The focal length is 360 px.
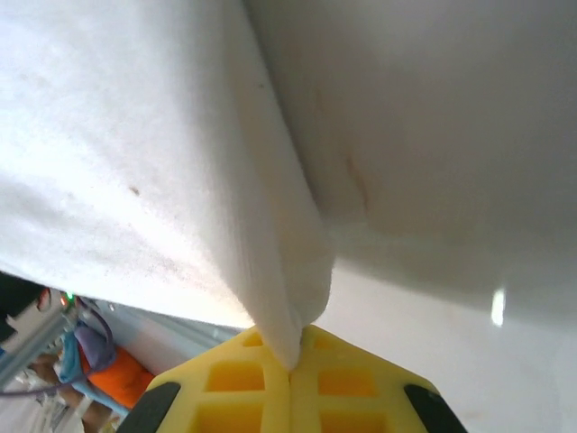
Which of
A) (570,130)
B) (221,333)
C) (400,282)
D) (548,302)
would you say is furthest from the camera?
(221,333)

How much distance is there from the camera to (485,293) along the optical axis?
3.09 inches

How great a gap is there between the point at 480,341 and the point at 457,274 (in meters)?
0.03

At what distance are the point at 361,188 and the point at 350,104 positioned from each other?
2.0cm

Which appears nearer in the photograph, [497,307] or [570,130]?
[570,130]

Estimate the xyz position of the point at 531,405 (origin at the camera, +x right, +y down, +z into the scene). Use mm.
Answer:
(70, 54, 101)

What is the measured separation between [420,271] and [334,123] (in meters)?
0.04

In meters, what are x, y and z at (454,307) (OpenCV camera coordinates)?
(0.042, 0.023, 0.088)

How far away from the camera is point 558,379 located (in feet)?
0.28

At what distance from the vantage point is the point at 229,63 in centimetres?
6.1

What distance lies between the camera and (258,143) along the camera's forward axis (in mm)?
68

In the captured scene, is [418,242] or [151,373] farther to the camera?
[151,373]

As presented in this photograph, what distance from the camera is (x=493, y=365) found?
0.10 metres

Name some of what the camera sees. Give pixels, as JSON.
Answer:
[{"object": "white cloth", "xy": [181, 162]}]

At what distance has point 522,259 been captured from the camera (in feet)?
0.22

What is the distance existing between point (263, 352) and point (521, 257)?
5.4cm

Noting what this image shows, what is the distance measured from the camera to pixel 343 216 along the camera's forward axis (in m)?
0.09

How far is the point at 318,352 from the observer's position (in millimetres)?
75
